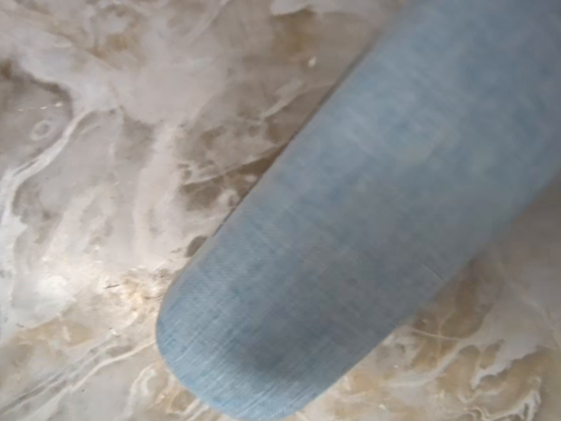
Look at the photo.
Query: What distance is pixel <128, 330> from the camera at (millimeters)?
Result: 158
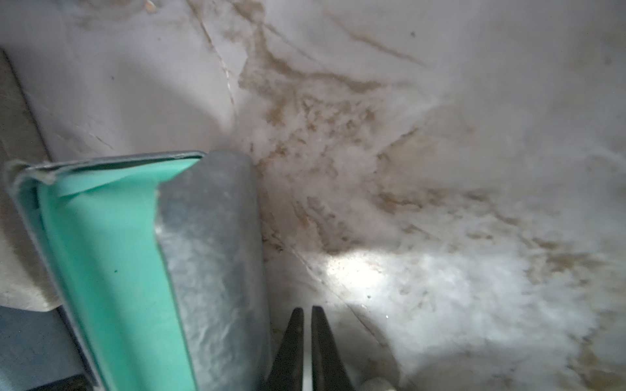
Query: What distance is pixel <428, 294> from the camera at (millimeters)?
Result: 106
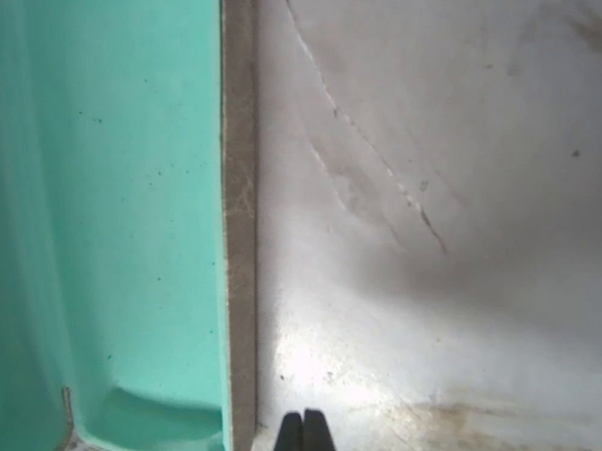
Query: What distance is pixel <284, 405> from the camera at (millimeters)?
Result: 140
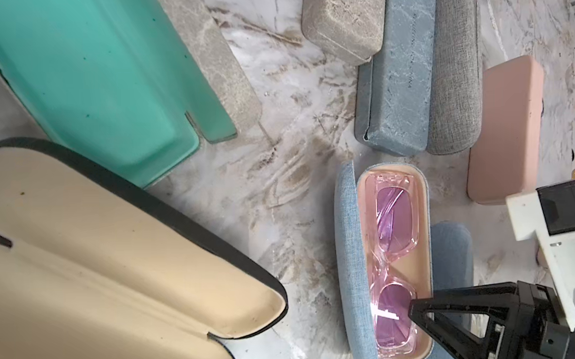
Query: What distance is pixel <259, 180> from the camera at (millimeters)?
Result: 255
